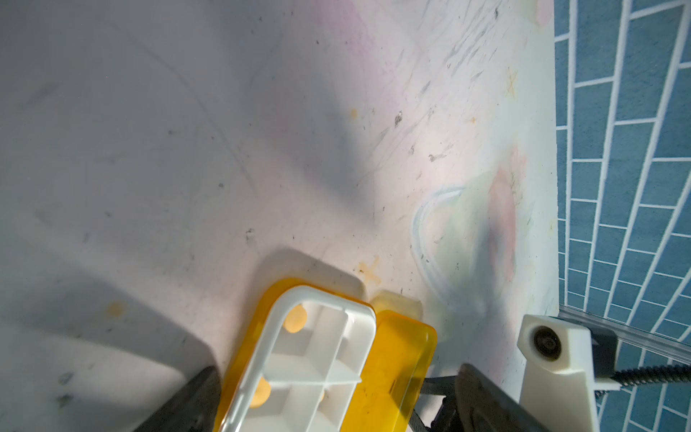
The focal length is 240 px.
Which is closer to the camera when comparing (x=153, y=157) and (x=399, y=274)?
(x=153, y=157)

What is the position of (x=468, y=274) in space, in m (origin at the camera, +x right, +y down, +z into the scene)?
(0.130, 0.040, 0.240)

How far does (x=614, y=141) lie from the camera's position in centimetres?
34.3

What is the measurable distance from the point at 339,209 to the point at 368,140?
3.7cm

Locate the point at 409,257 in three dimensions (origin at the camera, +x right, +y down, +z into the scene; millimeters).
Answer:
(50, 18, 169)

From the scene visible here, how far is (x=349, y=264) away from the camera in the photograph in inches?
5.26

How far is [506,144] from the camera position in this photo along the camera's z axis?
24.0 centimetres

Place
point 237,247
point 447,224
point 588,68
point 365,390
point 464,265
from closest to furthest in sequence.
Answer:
1. point 237,247
2. point 365,390
3. point 447,224
4. point 464,265
5. point 588,68

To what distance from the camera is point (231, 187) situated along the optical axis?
8.8 centimetres

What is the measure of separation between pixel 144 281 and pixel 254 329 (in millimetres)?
44

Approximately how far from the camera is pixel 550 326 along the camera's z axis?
0.513ft

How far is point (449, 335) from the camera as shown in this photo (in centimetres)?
23.9

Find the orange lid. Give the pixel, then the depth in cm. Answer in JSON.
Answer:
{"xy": [392, 369], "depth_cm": 14.5}

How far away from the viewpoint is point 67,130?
0.062 meters

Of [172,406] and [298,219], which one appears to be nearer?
[172,406]

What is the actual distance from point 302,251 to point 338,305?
30 mm

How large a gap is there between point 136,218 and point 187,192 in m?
0.016

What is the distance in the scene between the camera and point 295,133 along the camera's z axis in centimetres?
10.0
